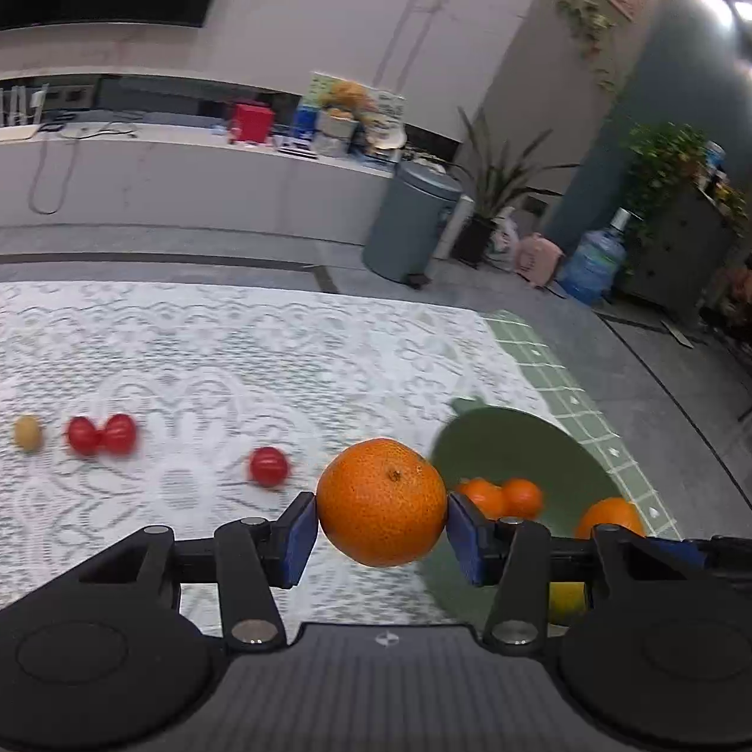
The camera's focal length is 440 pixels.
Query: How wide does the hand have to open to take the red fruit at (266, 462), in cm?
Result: It's about 3.0 cm across.
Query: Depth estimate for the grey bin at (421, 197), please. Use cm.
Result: 137.8 cm.
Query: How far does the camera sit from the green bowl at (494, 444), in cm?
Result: That's 38.6 cm.
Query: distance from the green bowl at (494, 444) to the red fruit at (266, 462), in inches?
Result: ~7.8 in
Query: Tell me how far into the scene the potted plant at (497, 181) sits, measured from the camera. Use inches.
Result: 70.0 in, roughly.
